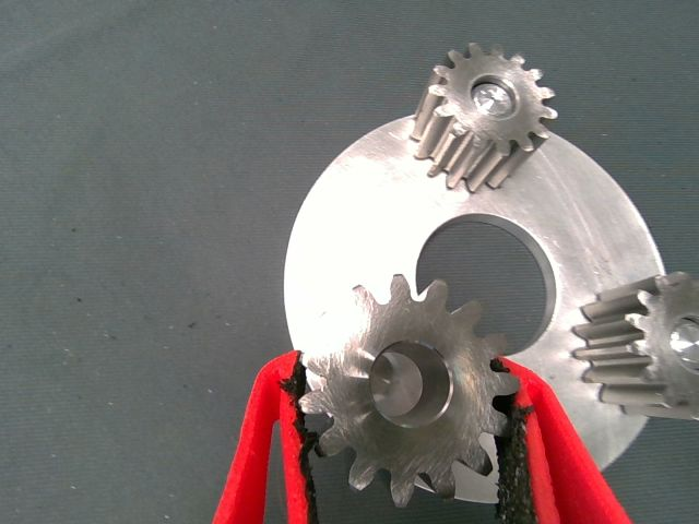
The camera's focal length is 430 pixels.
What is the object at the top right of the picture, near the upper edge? A small metal gear
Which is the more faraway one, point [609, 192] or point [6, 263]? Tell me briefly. Between point [609, 192] and point [6, 263], the one lying at greater depth is point [609, 192].
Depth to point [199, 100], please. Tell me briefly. Point [199, 100] is at a depth of 156 millimeters.
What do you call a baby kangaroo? A joey
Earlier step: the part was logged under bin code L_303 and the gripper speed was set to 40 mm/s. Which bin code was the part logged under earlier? The part was logged under bin code L_303.
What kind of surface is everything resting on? Everything is resting on a plain, dark grey-green surface.
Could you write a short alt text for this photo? A red gripper holds a toothed metal gear above a round metal plate with two more gears mounted on it.
